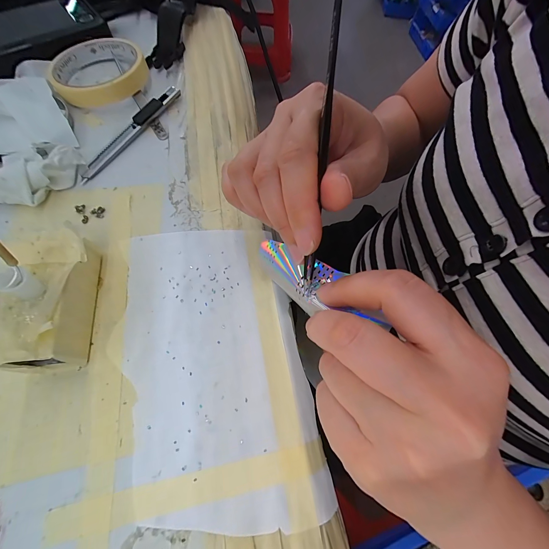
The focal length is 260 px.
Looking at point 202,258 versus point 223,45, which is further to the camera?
point 223,45

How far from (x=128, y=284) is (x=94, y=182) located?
0.100 metres

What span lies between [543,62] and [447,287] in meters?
0.128

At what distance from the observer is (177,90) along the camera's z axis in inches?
10.32

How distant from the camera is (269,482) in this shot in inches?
5.63

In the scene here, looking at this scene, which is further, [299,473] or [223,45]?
[223,45]

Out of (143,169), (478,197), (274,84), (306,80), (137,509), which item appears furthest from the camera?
(306,80)

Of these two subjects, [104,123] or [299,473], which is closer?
[299,473]

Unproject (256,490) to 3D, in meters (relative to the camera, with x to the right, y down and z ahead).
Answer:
(-0.010, 0.116, 0.142)

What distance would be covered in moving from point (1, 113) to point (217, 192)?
0.675 ft

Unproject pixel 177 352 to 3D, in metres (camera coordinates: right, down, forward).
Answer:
(-0.063, 0.051, 0.170)

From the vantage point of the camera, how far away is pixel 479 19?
0.185 meters

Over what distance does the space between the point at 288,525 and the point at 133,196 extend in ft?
0.799

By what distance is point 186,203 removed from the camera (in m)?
0.218

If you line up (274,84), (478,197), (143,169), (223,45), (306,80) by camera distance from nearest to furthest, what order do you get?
1. (478,197)
2. (143,169)
3. (223,45)
4. (274,84)
5. (306,80)

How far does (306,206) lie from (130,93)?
253 millimetres

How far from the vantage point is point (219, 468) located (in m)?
0.146

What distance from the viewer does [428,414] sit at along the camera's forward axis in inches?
3.40

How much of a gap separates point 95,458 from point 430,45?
265.7cm

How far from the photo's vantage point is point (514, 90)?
14.9 cm

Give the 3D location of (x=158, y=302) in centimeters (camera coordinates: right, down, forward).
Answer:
(-8.0, 2.0, 18.2)

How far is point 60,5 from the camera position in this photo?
0.275 meters

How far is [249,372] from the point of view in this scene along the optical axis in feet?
0.553
